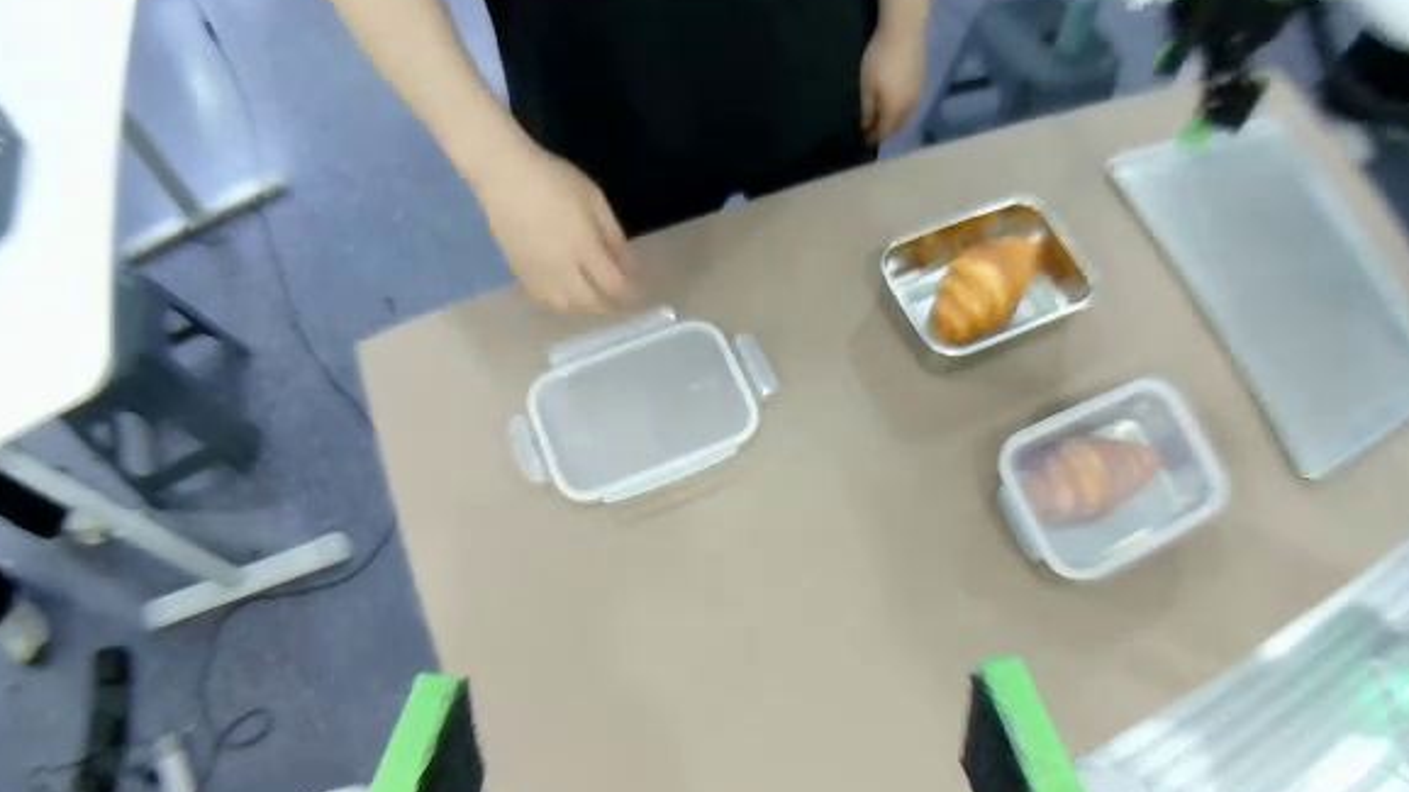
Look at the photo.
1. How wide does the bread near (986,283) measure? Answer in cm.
About 6.9 cm.
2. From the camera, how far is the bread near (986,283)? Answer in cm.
About 76.6 cm.
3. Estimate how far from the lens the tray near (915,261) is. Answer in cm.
About 81.1 cm.
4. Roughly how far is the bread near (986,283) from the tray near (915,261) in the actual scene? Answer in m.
About 0.077 m.
